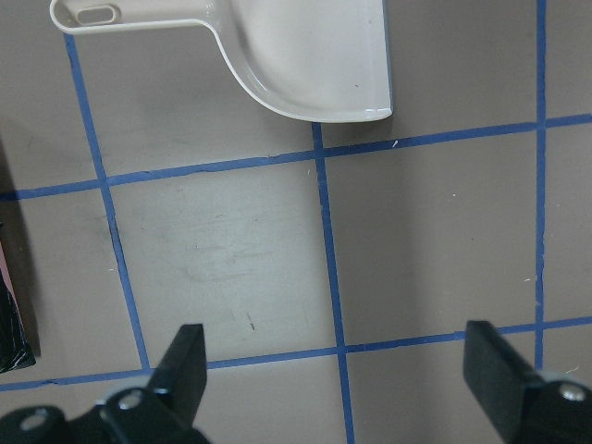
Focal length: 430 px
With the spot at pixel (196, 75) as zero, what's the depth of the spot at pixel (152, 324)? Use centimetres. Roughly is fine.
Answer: 7
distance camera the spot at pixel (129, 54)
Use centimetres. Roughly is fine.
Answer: 44
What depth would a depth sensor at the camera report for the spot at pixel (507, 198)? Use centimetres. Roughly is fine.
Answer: 48
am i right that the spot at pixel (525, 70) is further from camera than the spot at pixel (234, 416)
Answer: no
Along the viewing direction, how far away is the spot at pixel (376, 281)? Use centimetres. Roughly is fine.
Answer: 50
